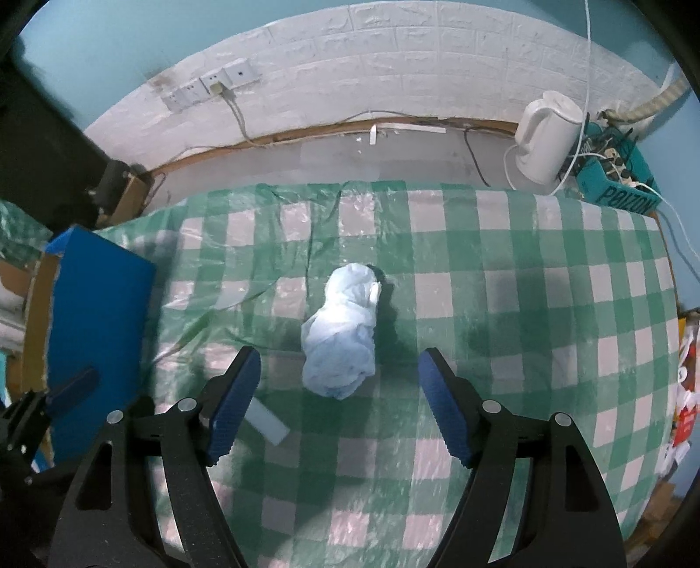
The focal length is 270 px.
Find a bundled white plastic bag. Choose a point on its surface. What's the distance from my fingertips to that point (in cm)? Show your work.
Where the fingertips would meet: at (340, 357), depth ≈ 12.9 cm
Bundled white plastic bag: at (339, 334), depth ≈ 16.3 cm
Ahead = object depth - fingertip depth = 16.3 - 12.9 = 3.4 cm
Right of the fingertips ≈ -0.1 cm
Down from the fingertips ≈ -0.5 cm
Distance = sqrt(ahead^2 + right^2 + down^2) = sqrt(3.4^2 + (-0.1)^2 + (-0.5)^2) = 3.4 cm
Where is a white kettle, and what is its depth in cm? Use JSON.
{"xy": [547, 131], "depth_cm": 41.7}
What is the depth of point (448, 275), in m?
0.203
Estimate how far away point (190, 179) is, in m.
0.861
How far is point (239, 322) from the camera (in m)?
0.221
